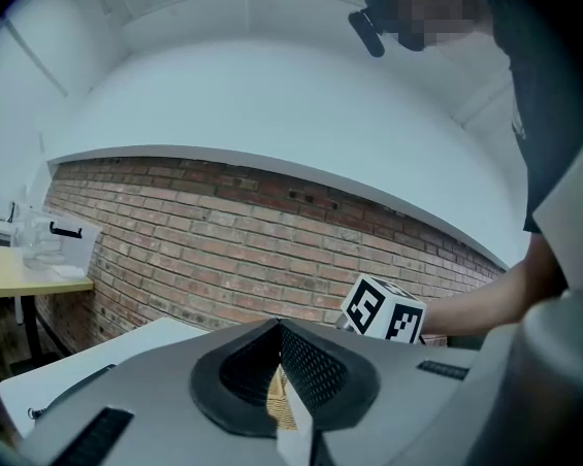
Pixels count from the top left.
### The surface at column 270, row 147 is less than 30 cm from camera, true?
no

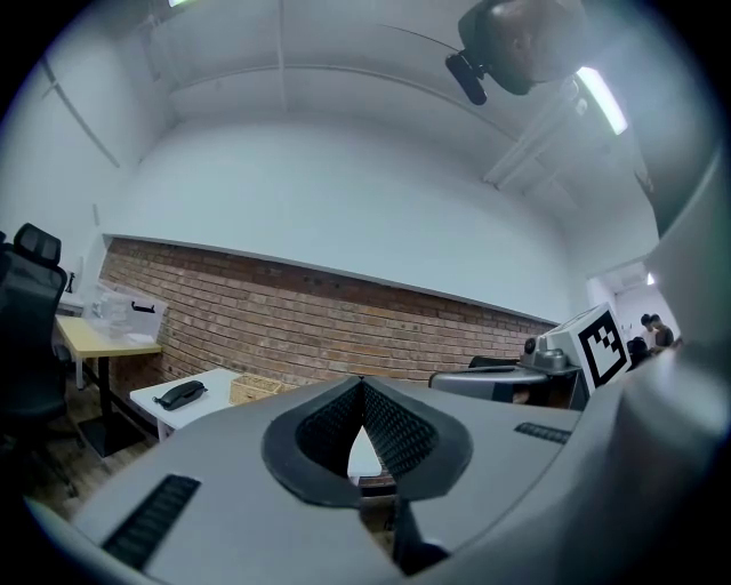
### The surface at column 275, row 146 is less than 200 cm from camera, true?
yes

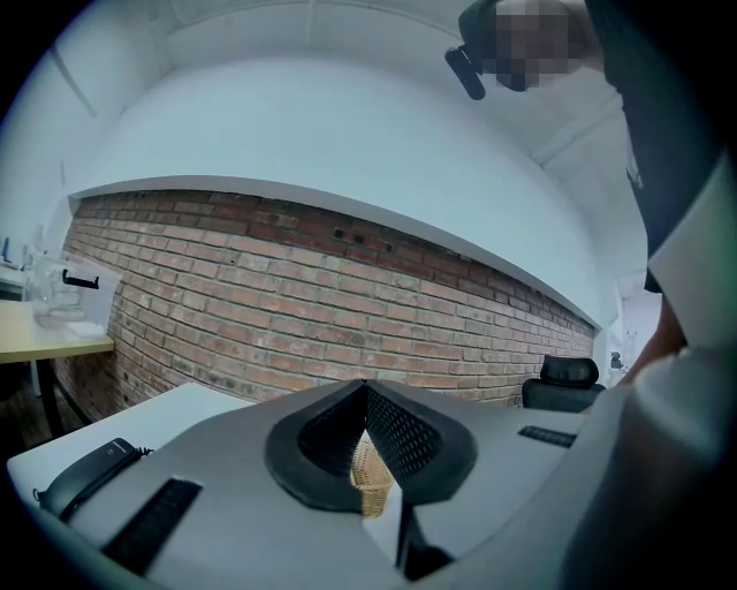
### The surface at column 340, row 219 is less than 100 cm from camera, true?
yes

